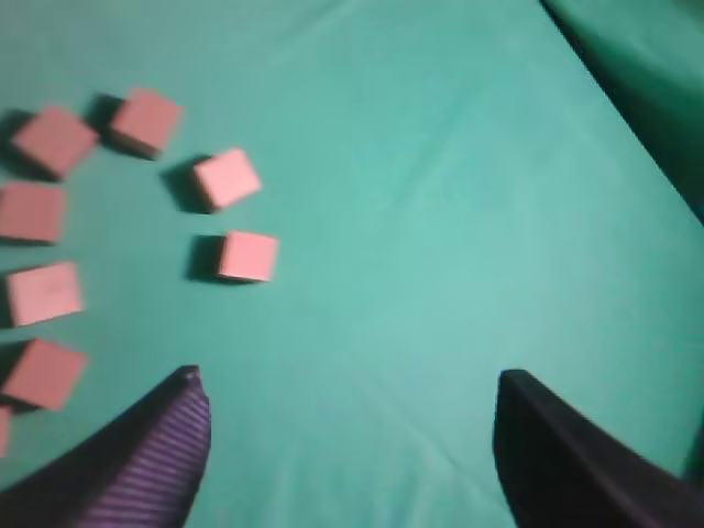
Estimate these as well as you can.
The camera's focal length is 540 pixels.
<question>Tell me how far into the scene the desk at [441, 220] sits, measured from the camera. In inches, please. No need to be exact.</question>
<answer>Depth: 17in.</answer>
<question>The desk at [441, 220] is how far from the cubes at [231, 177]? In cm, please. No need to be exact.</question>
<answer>Best guess: 17cm.</answer>
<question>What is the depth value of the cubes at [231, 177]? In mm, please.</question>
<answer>Close to 353mm.</answer>
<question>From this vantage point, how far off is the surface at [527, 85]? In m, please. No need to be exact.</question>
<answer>I'd estimate 0.49m.</answer>
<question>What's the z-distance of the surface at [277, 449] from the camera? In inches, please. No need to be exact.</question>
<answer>15in, roughly.</answer>
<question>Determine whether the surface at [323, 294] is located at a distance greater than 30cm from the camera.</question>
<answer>Yes.</answer>
